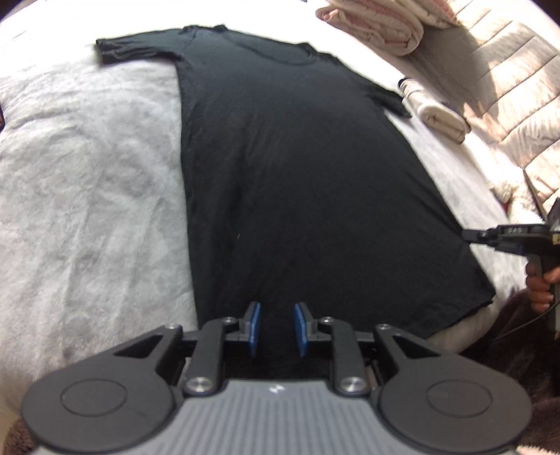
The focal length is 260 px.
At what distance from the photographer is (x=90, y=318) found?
123 millimetres

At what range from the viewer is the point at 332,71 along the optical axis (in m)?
0.420

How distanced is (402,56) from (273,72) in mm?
983

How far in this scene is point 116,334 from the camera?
4.94 inches

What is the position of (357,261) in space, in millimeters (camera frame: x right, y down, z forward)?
(69, 12, 213)

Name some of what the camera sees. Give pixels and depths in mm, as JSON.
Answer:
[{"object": "black T-shirt", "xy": [298, 175], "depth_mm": 235}]

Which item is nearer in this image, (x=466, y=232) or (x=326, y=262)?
(x=326, y=262)

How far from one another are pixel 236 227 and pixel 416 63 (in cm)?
125.3

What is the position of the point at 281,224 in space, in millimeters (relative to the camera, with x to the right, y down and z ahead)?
(4, -18, 203)

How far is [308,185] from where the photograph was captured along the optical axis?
0.234m

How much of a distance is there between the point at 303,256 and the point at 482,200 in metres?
0.492

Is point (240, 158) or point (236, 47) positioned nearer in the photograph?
point (240, 158)

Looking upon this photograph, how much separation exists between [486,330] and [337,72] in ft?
1.719

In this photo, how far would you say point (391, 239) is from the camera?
24.1 cm

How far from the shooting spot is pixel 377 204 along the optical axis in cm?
25.8

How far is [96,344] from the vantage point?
0.118 metres

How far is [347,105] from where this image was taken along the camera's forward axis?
353 mm
